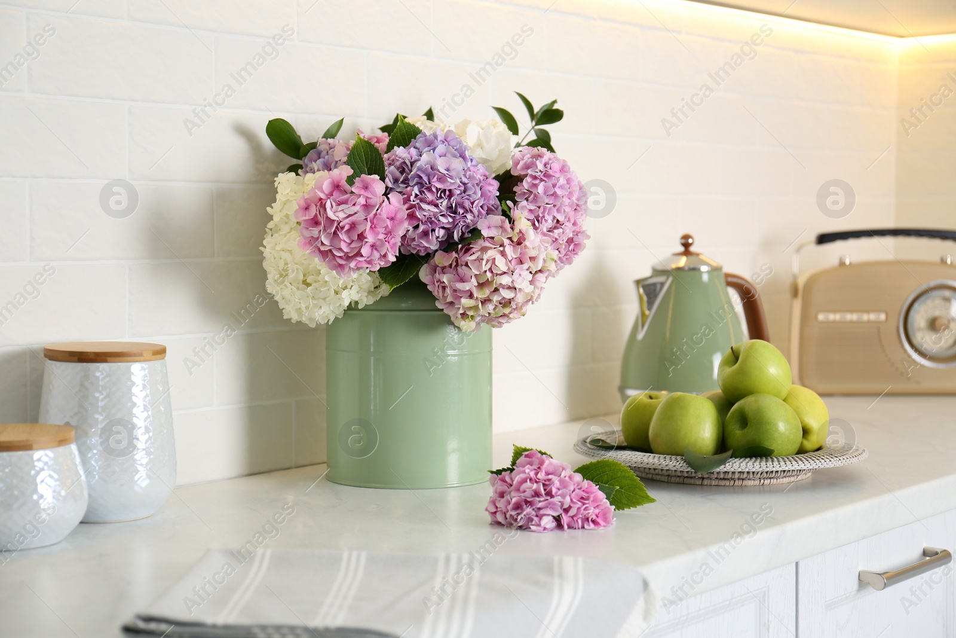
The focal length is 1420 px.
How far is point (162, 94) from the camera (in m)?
1.39
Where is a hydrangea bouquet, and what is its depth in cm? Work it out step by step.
Location: (423, 216)
Endpoints: (267, 231), (583, 202)
Size in pixels = √((583 − 267)² + (231 − 202)²) = 317 px
Real size ≈ 29.8 cm
Distance from the camera = focal length × real size / size in pixels = 1420 × 29.8 / 317 = 133.5 cm
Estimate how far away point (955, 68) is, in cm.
215.4
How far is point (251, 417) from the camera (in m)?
1.49
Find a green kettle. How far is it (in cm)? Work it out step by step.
Location: (686, 324)
Endpoints: (626, 399), (728, 272)
Size in pixels = √((728 − 626)² + (399 − 272)²) = 163 px
Real size ≈ 19.5 cm
Distance from the camera = focal length × real size / size in pixels = 1420 × 19.5 / 163 = 169.9 cm
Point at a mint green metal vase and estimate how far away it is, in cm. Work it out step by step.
Location: (408, 396)
Endpoints: (393, 291), (420, 488)
Size in pixels = √((420 − 393)² + (488 − 291)²) = 199 px
Real size ≈ 19.6 cm
Distance from the camera = focal length × real size / size in pixels = 1420 × 19.6 / 199 = 139.9 cm
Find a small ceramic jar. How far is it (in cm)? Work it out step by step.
Location: (115, 422)
Endpoints: (90, 341), (141, 518)
Size in pixels = √((141 − 90)² + (518 − 341)²) = 184 px
Real size ≈ 16.4 cm
Distance from the camera = focal length × real size / size in pixels = 1420 × 16.4 / 184 = 126.6 cm
